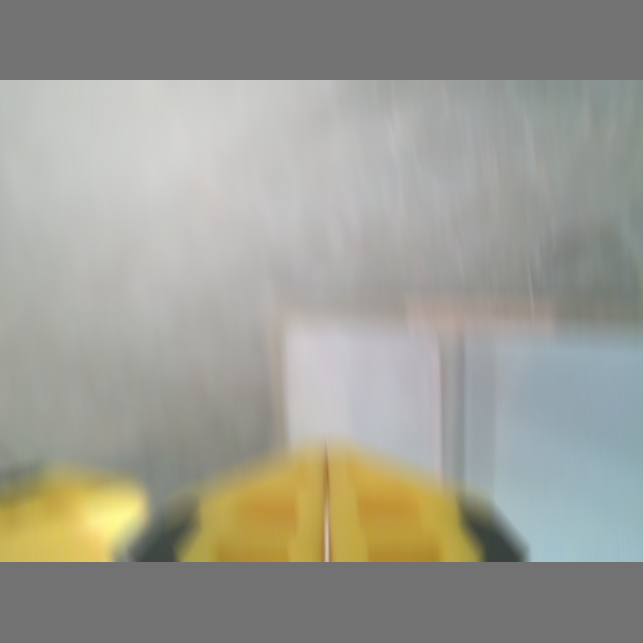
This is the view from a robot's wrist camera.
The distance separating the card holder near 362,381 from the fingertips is 0.056 m.
